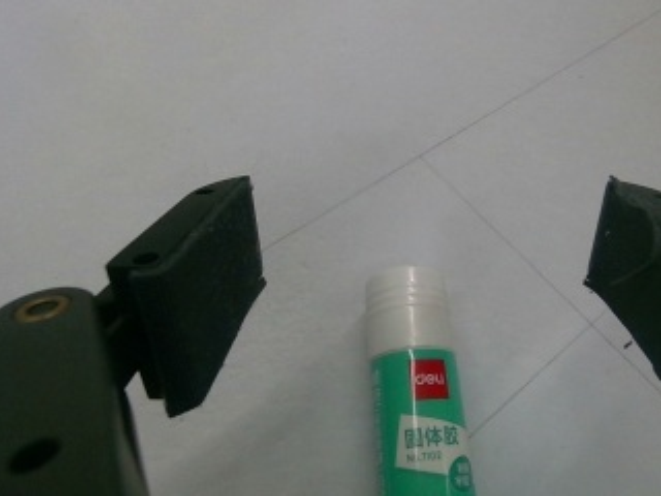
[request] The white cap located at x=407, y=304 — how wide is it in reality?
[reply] Approx. 0.9in.
